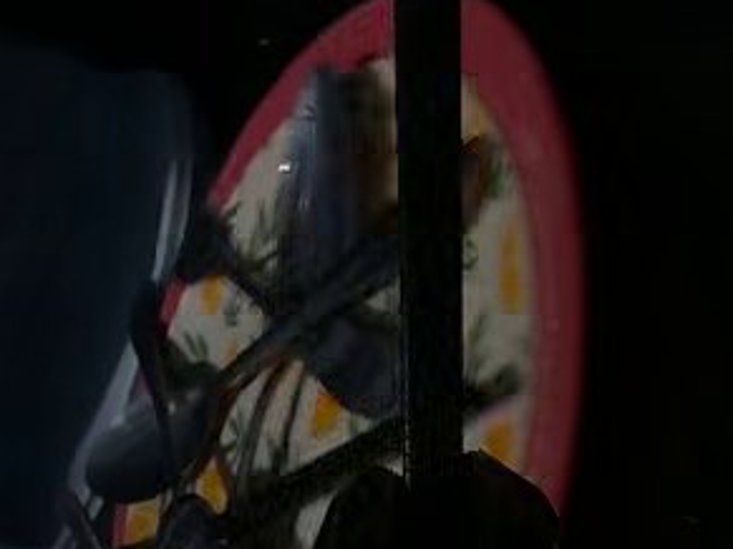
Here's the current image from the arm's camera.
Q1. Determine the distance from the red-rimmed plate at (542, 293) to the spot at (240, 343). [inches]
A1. Looks like 5 in.

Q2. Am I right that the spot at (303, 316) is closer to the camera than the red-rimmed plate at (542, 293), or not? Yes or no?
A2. no

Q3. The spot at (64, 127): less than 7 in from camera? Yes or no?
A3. no

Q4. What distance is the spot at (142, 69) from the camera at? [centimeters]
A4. Close to 43 cm.

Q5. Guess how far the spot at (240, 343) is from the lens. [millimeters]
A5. The camera is 286 mm from the spot at (240, 343).

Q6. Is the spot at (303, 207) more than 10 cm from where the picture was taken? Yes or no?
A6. yes

